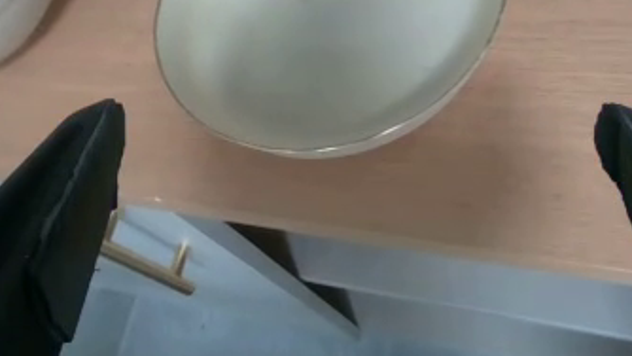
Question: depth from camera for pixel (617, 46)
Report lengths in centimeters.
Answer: 21.5 centimeters or so.

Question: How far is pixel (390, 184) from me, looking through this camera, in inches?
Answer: 8.5 inches.

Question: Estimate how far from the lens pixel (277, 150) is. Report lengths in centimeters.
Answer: Looks like 20.4 centimeters.

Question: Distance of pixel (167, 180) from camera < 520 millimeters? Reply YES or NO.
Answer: YES.

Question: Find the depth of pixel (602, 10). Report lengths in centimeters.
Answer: 22.2 centimeters from the camera.

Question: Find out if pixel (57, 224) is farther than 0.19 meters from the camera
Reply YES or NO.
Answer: NO.

